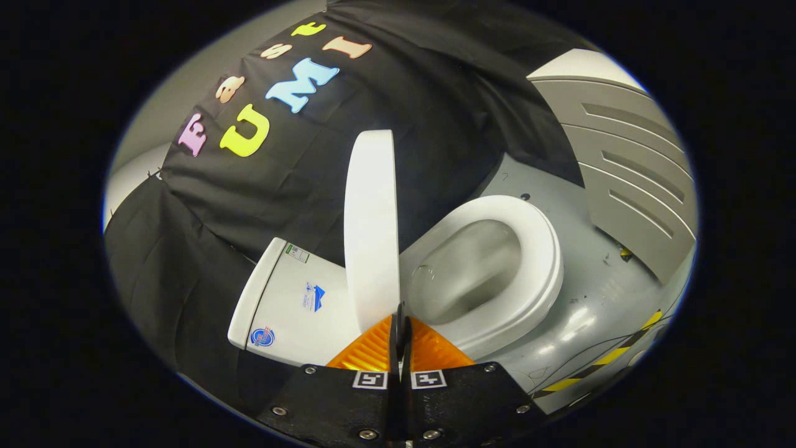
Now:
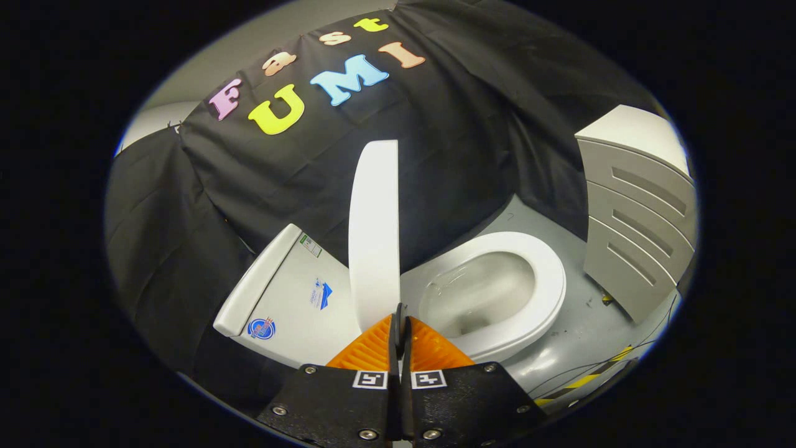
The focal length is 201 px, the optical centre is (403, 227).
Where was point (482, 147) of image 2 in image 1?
[456, 115]
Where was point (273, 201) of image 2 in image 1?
[268, 217]
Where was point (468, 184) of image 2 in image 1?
[453, 155]
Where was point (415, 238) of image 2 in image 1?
[410, 220]
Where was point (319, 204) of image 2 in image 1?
[311, 208]
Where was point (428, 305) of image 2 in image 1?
[422, 291]
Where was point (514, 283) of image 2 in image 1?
[509, 252]
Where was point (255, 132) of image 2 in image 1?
[231, 158]
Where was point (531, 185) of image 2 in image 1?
[518, 141]
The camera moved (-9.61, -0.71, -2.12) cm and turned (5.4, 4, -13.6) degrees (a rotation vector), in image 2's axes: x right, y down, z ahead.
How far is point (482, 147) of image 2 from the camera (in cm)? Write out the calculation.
In image 1: (456, 115)
Lens distortion: too large to triangulate
Depth ≈ 113.1 cm
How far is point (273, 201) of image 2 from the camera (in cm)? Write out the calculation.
In image 1: (268, 217)
Lens distortion: too large to triangulate
Depth ≈ 96.0 cm
